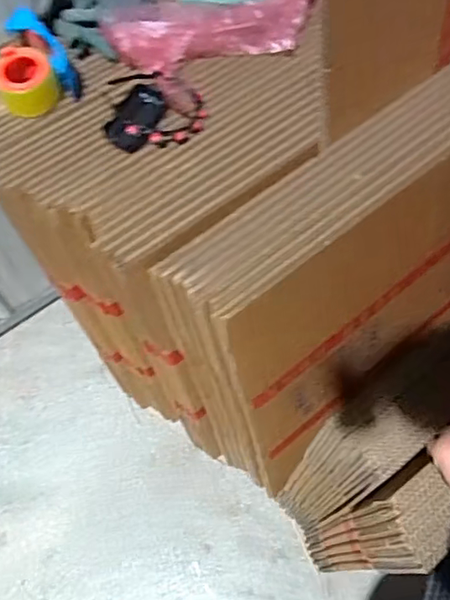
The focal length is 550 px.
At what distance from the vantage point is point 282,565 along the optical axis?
1.225 meters

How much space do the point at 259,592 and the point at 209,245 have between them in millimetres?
838

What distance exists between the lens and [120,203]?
32.07 inches

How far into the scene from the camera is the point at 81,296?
1.028 metres

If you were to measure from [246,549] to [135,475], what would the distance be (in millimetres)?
320

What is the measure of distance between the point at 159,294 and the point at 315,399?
44.5 centimetres

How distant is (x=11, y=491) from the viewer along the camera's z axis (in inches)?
52.08

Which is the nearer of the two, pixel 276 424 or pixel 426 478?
pixel 426 478

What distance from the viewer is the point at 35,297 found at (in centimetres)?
156.0

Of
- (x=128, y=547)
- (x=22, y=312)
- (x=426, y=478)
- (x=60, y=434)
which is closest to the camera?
(x=426, y=478)

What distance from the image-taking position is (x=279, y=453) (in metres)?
1.126

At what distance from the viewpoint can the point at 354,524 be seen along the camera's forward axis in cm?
75.2

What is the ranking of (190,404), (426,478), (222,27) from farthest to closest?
(190,404)
(222,27)
(426,478)

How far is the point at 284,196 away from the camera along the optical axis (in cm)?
81.5

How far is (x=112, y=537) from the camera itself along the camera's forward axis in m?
1.259

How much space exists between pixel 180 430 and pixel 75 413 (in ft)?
0.918

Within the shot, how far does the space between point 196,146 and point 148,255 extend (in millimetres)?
211

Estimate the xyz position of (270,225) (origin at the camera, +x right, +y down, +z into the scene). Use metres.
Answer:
(0.065, -0.105, 0.791)

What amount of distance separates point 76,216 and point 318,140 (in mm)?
378

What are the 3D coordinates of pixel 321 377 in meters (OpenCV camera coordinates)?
(0.183, 0.147, 1.049)

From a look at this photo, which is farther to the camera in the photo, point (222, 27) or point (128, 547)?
point (128, 547)

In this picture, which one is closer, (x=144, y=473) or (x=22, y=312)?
(x=144, y=473)

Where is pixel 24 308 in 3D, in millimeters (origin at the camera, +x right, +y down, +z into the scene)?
(-562, 24, 1562)
